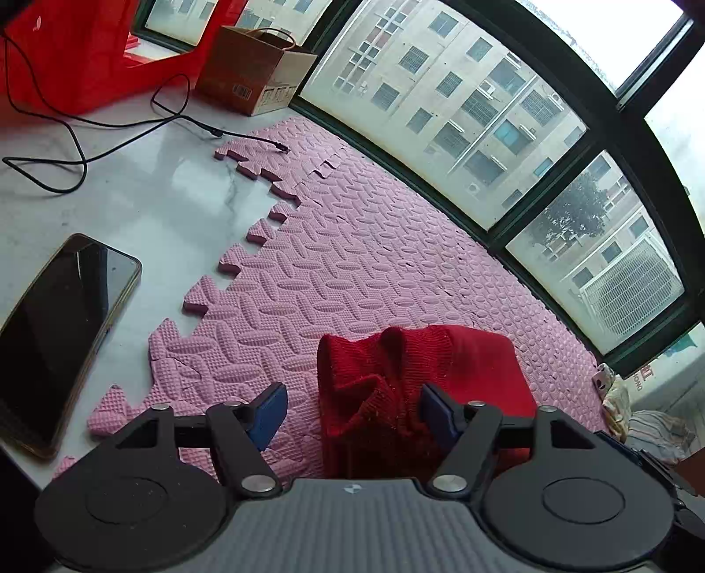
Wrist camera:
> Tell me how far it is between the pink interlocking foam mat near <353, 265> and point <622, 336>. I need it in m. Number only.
0.965
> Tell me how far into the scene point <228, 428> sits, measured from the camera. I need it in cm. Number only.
8.1
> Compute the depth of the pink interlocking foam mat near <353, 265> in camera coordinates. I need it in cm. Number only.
36.7
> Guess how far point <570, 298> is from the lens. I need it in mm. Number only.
773
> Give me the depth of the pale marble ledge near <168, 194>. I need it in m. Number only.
0.282
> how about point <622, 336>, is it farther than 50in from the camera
no
